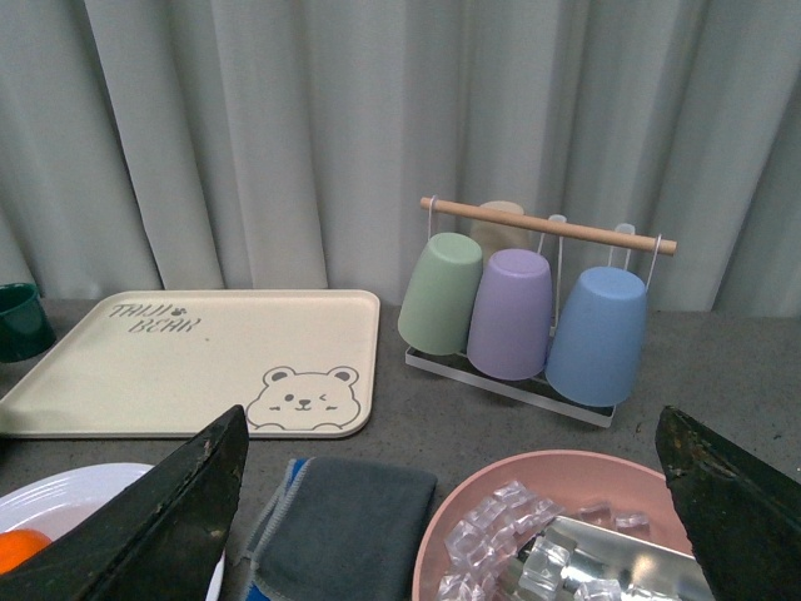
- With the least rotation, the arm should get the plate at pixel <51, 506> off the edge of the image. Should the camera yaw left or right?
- right
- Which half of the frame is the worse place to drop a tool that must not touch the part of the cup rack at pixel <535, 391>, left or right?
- right
